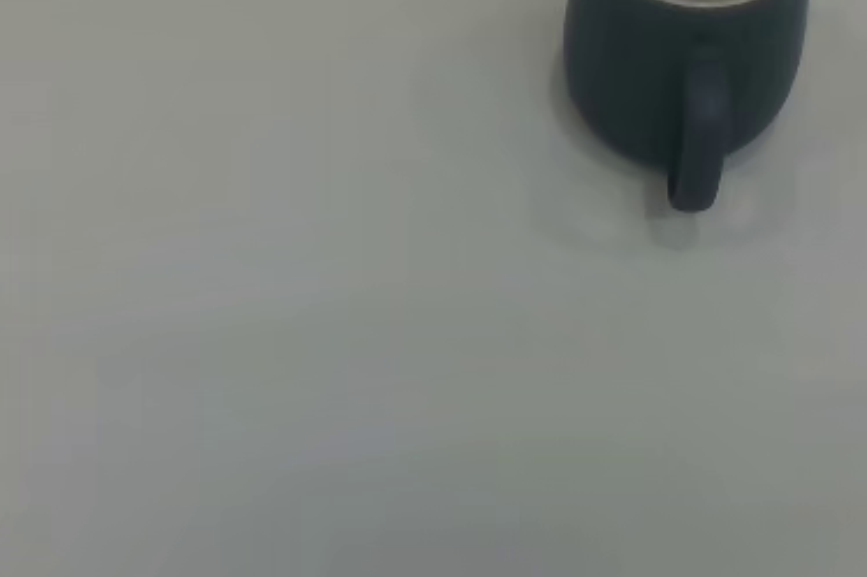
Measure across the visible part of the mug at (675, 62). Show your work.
True size ~ 9.0 cm
Edge pixels: (564, 62), (798, 62)
Size in the image = 798 - 564 = 234 px
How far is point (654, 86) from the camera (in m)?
0.520
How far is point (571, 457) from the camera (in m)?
0.521
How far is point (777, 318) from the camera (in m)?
0.546
